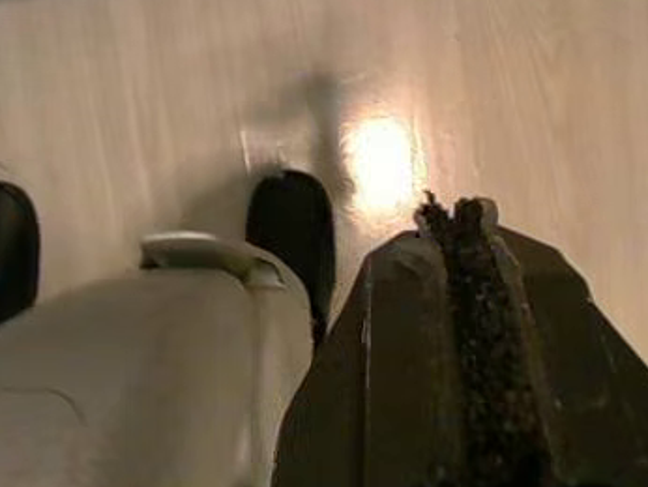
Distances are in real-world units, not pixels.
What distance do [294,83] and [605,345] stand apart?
56.7 cm

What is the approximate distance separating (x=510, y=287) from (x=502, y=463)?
20mm

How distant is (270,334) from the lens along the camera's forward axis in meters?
0.295

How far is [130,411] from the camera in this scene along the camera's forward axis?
158 mm

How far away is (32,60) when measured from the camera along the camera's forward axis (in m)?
0.613

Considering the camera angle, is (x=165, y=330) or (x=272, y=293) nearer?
(x=165, y=330)

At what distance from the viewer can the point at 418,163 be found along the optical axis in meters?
0.636

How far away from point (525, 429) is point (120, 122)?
59.7 centimetres

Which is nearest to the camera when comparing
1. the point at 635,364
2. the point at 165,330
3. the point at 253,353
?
the point at 635,364

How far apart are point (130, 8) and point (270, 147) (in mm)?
157

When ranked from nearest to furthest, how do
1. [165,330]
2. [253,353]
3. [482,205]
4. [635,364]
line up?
[635,364]
[482,205]
[165,330]
[253,353]

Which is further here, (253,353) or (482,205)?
(253,353)

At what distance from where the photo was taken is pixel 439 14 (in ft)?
1.961

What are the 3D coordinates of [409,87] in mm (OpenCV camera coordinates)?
(70, -128, 613)

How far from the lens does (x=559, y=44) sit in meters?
0.609

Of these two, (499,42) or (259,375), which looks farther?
(499,42)

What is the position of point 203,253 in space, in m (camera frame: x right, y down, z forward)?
(-0.043, 0.003, 0.277)

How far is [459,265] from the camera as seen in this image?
85mm

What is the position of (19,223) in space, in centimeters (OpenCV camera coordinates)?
(-24.9, -1.7, 63.7)

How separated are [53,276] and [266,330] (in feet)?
1.398

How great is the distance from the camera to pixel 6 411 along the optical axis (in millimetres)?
149

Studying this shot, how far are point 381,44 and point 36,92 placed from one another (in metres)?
0.280

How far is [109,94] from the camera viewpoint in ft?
2.017
